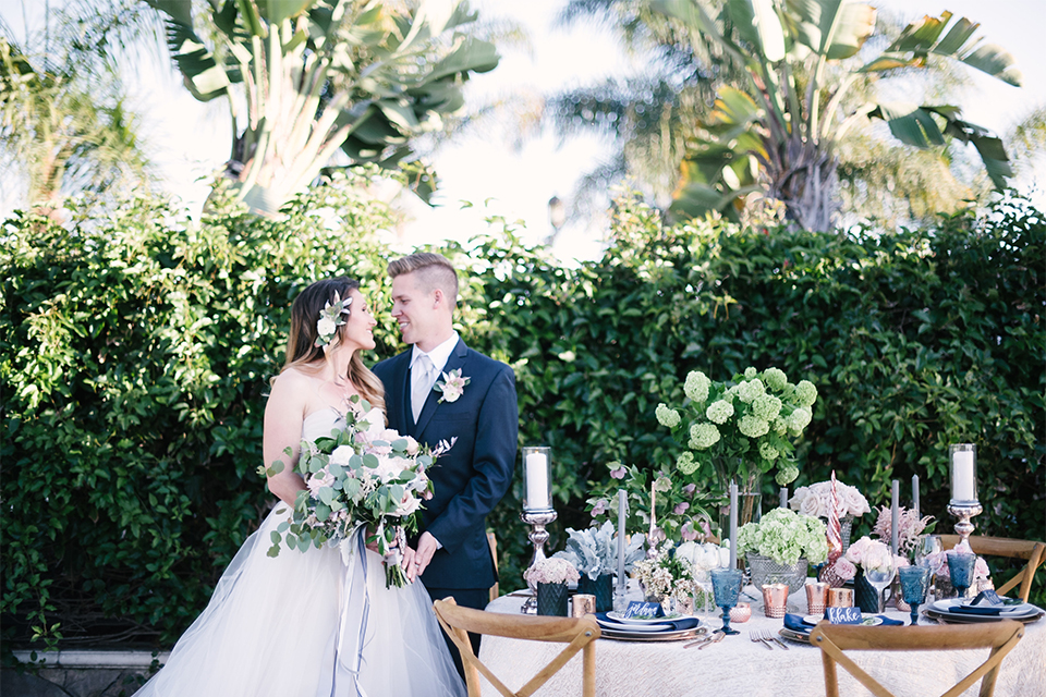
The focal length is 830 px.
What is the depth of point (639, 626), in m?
2.369
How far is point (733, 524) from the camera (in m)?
2.674
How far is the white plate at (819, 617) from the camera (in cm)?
243.6
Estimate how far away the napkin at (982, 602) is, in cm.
264.1
